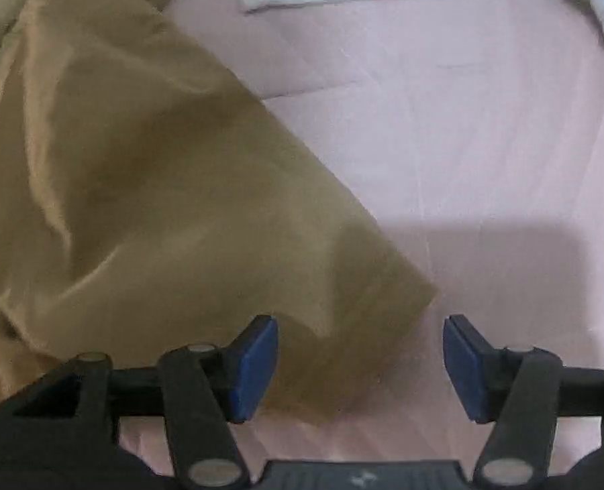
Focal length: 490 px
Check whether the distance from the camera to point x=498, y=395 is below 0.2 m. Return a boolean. true
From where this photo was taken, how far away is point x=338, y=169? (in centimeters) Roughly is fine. 20 cm
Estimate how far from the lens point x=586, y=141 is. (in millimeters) 177 mm
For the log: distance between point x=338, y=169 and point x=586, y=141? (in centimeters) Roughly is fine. 10 cm
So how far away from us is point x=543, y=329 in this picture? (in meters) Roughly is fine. 0.16 m
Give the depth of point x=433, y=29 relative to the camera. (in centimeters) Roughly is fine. 21 cm
